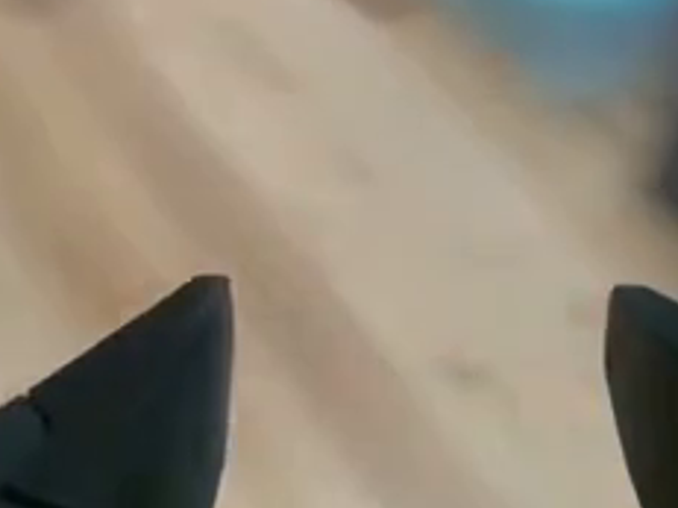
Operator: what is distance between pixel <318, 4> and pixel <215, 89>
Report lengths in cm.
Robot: about 7.0 centimetres
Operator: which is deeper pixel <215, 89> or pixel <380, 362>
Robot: pixel <215, 89>
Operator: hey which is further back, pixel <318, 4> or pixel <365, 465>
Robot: pixel <318, 4>
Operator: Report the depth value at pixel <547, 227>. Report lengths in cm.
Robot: about 36.4 centimetres
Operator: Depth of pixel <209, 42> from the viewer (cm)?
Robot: about 40.0 centimetres
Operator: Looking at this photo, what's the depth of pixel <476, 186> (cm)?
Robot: about 37.1 centimetres
